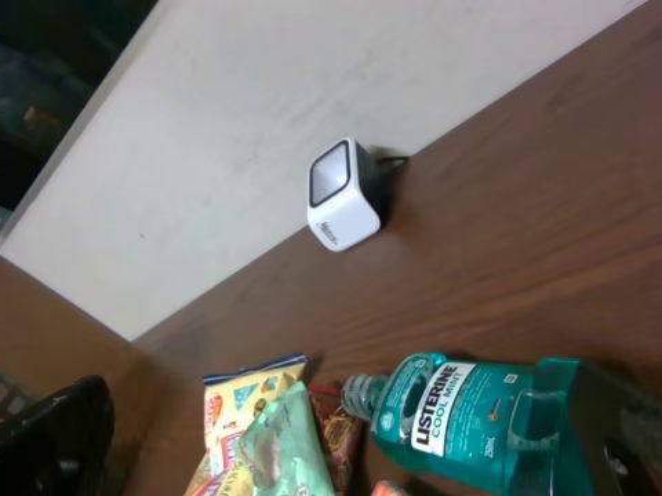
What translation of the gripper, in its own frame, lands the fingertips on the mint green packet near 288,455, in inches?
Move the gripper 1.2 in to the left, 7.2 in down and 5.6 in forward.
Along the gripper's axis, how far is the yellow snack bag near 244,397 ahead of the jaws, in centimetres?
The yellow snack bag near 244,397: 24.5 cm.
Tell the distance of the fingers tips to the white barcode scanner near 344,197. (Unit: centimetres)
That's about 43.7 cm.
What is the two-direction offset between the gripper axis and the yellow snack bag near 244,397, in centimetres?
To center the yellow snack bag near 244,397 on the tool axis, the gripper moves 8.3 cm to the left and 22.8 cm down.
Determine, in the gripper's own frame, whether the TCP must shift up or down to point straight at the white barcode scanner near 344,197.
Shift down.
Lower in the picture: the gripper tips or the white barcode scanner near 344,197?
The gripper tips are lower in the picture.
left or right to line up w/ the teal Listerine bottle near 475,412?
Going by the photo, right.
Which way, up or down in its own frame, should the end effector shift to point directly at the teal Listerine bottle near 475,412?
Shift down.
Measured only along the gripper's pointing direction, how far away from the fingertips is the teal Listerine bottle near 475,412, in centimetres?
10.4 cm ahead.
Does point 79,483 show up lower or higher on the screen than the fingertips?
In the frame, point 79,483 appears lower than the fingertips.
